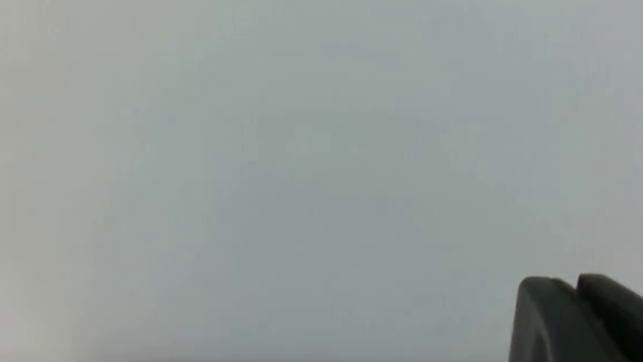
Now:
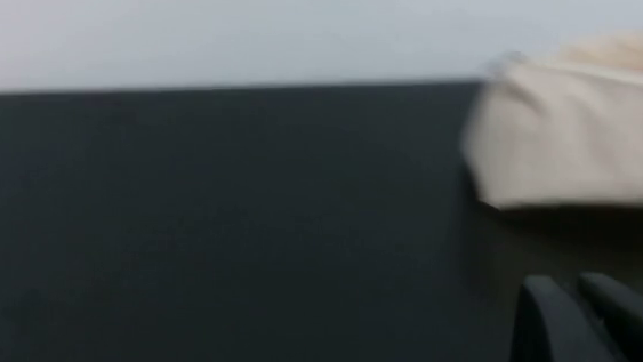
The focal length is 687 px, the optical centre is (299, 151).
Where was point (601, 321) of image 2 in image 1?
on the gripper
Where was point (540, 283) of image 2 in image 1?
on the gripper
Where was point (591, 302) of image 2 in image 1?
on the gripper
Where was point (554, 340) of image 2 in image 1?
on the gripper
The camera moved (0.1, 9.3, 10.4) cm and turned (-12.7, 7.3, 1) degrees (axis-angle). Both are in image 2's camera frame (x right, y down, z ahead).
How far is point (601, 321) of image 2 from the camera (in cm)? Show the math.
Same point in image 1: it moves with the camera, so can't triangulate
Depth ≈ 9.6 cm
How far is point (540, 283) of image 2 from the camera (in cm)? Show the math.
Same point in image 1: it moves with the camera, so can't triangulate
Depth ≈ 10.7 cm
